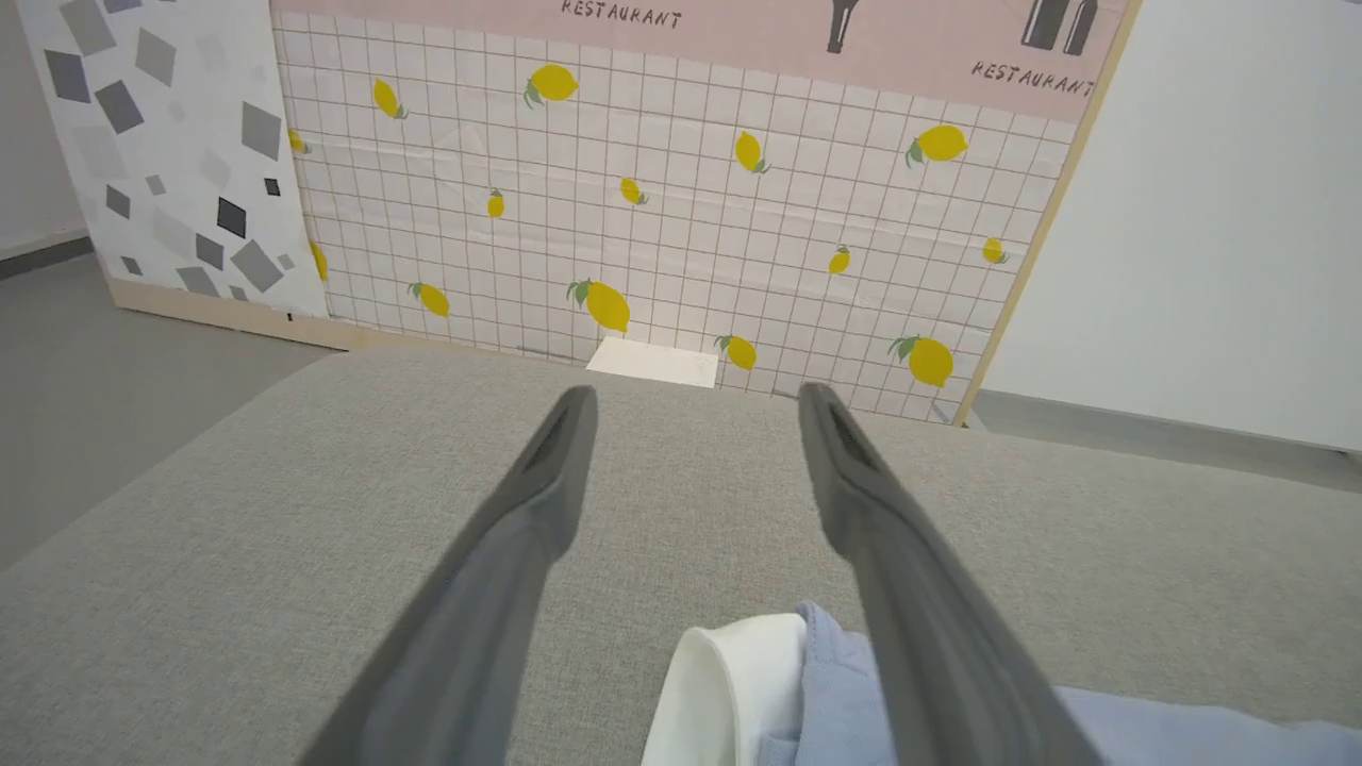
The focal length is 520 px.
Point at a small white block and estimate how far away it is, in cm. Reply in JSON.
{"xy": [626, 357], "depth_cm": 91.1}
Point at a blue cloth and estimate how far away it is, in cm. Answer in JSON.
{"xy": [1142, 732], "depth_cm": 21.3}
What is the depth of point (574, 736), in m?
0.198
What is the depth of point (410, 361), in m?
0.440
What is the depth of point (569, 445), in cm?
8.9
